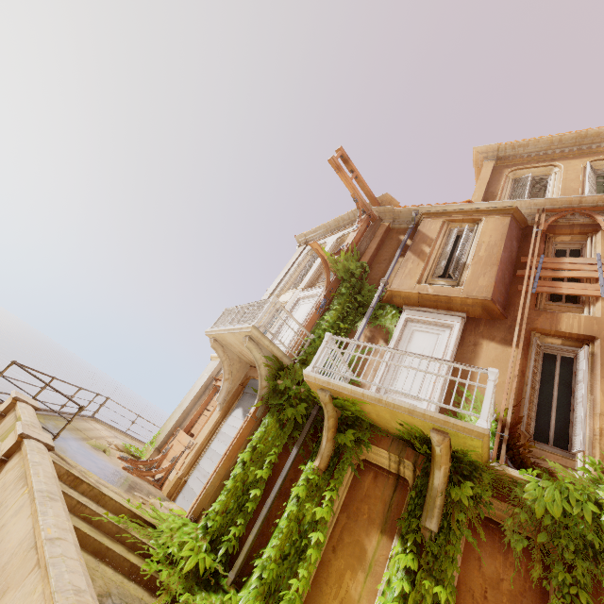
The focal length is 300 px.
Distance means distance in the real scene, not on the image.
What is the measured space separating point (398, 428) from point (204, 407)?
8.23 m

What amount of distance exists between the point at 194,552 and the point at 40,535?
170 inches

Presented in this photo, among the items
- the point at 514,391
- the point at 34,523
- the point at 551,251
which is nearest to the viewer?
the point at 34,523

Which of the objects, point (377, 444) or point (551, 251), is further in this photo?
point (551, 251)

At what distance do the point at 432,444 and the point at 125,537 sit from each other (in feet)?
19.6

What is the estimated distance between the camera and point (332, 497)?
6332 mm

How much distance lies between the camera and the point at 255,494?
696 cm

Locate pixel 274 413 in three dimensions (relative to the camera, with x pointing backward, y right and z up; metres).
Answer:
(-8.09, -0.75, -3.00)

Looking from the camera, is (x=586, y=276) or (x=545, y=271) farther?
(x=545, y=271)

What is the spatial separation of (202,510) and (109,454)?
4.44 meters

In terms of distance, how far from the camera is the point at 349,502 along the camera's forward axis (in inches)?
253

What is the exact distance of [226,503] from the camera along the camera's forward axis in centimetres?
688

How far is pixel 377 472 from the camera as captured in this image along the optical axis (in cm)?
659

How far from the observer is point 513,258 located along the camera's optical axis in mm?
8938

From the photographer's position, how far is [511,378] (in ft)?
22.4

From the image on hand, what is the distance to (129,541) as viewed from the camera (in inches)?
225

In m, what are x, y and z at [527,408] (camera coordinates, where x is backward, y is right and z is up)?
(-6.32, 4.71, -2.22)

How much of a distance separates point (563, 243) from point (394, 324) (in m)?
5.60

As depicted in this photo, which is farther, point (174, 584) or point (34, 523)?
point (174, 584)

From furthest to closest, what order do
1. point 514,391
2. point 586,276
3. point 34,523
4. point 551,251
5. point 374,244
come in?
point 374,244 > point 551,251 > point 586,276 > point 514,391 > point 34,523

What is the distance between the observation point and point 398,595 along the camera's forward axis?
192 inches

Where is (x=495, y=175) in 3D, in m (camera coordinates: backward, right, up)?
(-11.91, 7.65, 5.01)

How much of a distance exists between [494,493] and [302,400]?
4378 millimetres
